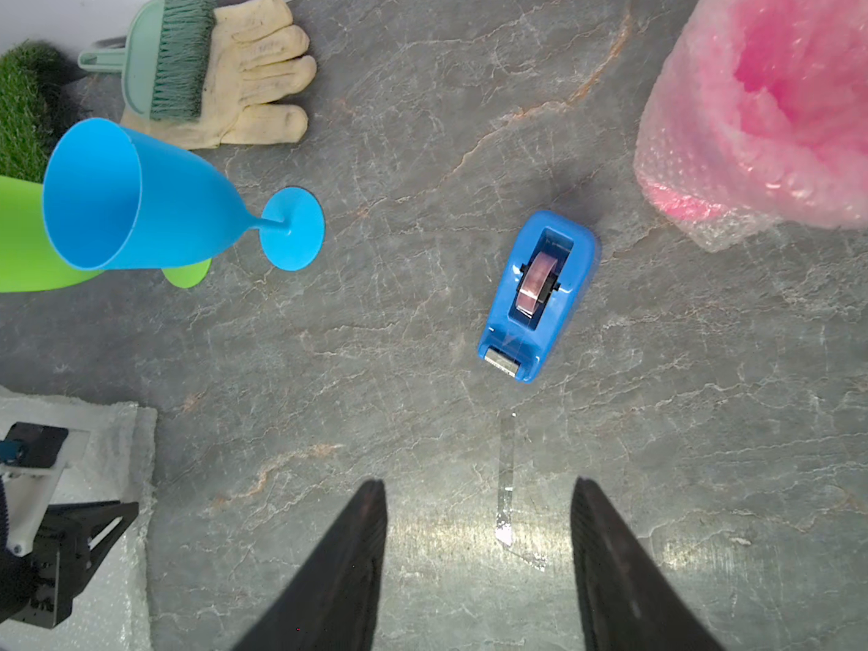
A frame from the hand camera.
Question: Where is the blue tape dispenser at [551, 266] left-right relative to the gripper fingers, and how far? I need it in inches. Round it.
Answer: Right 2 in.

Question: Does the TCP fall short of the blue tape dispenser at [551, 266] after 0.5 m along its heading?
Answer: No.

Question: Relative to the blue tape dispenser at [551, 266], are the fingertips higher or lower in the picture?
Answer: Lower.

